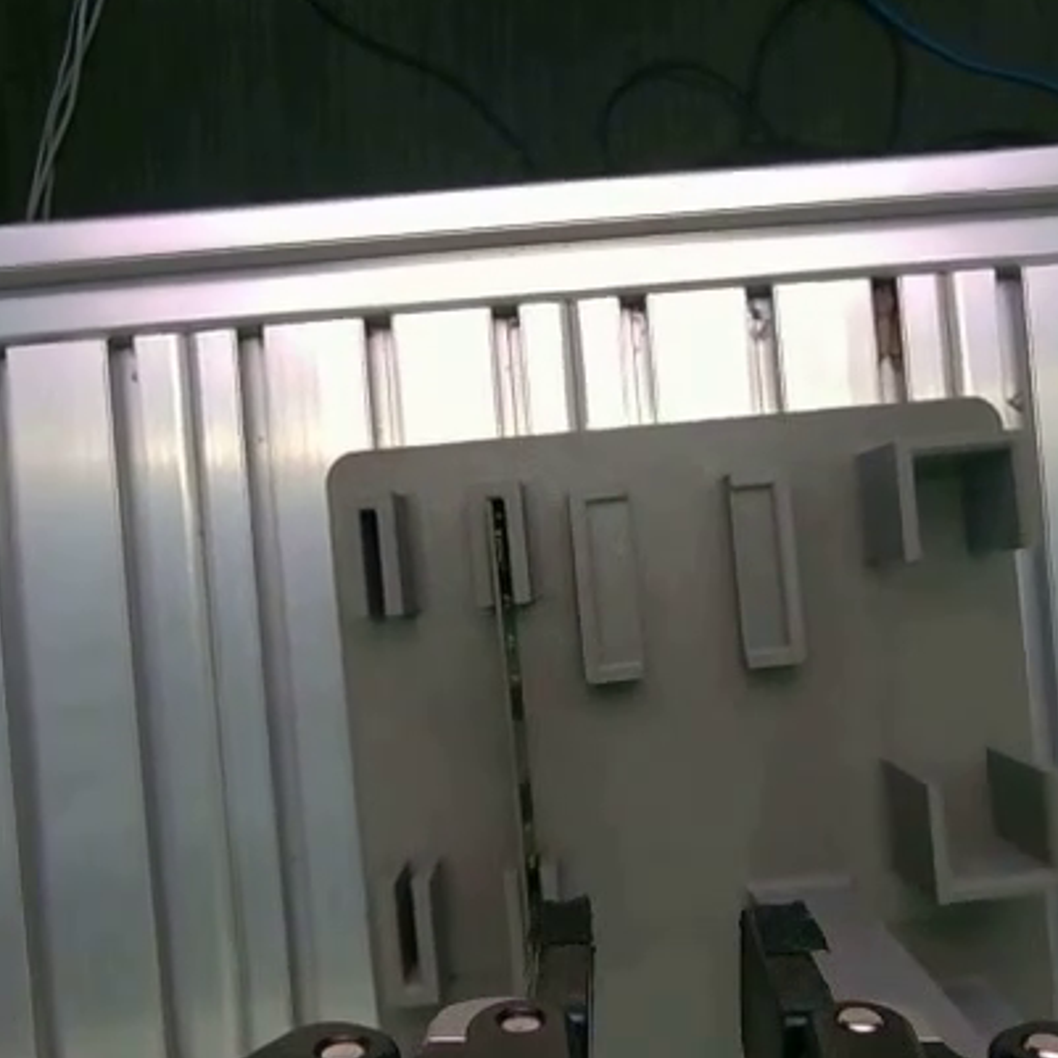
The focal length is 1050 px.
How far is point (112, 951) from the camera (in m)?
0.321
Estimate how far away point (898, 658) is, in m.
0.318
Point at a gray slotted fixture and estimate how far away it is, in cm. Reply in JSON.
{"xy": [819, 692], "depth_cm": 31.7}
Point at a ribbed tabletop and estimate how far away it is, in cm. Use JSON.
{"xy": [83, 692], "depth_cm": 32.1}
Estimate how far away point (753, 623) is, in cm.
30.9
